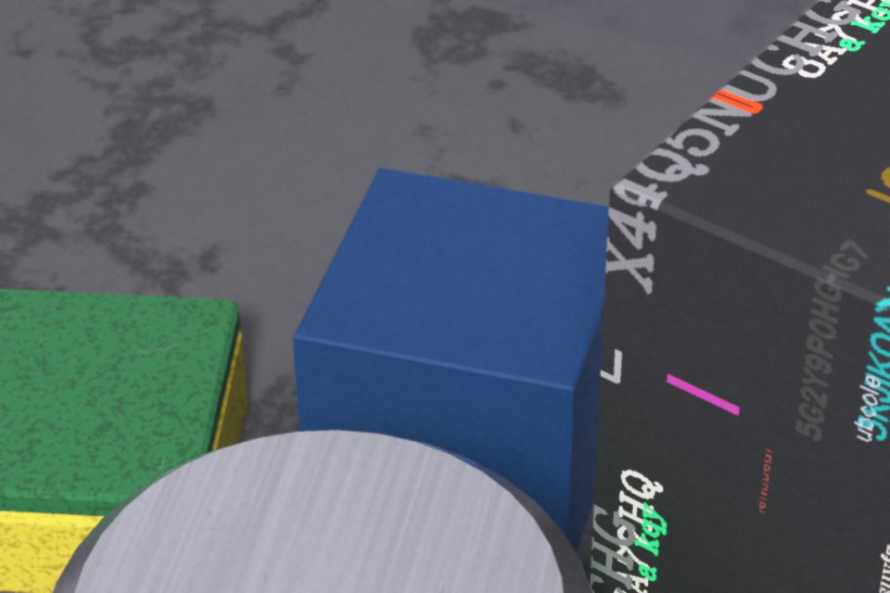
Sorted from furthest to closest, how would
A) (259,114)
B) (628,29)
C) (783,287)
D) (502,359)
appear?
1. (628,29)
2. (259,114)
3. (502,359)
4. (783,287)

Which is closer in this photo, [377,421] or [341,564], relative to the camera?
[341,564]

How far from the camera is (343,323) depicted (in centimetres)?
40.7

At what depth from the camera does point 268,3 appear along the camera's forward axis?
0.580 meters

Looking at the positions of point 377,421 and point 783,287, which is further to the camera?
point 377,421

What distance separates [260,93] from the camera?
551 mm

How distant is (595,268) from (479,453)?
4.1 cm

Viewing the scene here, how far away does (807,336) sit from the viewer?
262 mm

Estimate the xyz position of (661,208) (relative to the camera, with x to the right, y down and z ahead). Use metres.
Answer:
(0.026, -0.010, 0.266)

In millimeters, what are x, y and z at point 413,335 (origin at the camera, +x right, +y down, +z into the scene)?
(-6, 7, 405)

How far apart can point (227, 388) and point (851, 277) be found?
20.6 centimetres

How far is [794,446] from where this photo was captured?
274 millimetres

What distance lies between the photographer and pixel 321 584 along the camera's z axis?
26.7 centimetres

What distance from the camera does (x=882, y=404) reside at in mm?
261

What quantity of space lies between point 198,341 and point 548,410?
7.8 cm

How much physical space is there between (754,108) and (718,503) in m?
0.051

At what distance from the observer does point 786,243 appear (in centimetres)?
26.0
